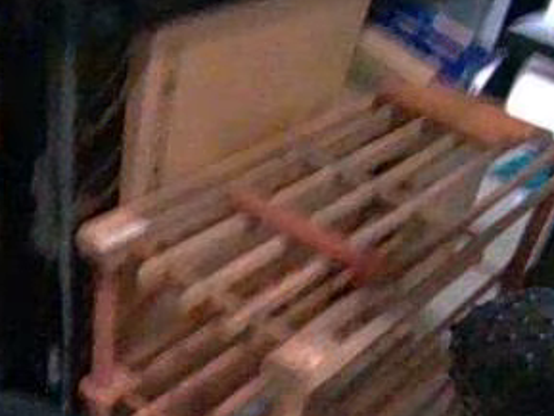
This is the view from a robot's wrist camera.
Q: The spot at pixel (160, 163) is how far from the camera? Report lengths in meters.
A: Roughly 0.745 meters.
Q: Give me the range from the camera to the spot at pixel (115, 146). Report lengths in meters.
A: Roughly 0.670 meters.
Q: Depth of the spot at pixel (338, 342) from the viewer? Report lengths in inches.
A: Roughly 22.8 inches.
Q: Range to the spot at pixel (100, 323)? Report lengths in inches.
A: Roughly 27.4 inches.
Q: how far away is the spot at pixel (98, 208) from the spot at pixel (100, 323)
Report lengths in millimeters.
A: Roughly 107 millimeters.
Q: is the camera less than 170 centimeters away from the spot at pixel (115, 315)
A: Yes.
